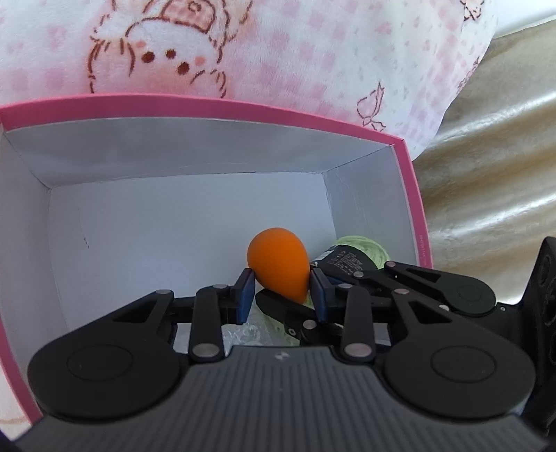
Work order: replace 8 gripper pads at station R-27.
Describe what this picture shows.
A black gripper holds a rounded orange object over an open white box with a pink rim, with patterned pink fabric and shiny beige fabric nearby.
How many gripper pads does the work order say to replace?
The work order says to replace 8 gripper pads.
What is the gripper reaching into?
An open white box
Is the orange egg-shaped sponge at (278, 264) nearer to the point the photo was taken from than the point at (490, 166)?
yes
Looking at this photo, what's the depth of the box at (414, 195)?
Around 20.4 cm.
Farther one, the point at (459, 248) or the point at (362, 310)?
The point at (459, 248), I'd say.
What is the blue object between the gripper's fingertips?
It's orange, not blue; a rounded object.
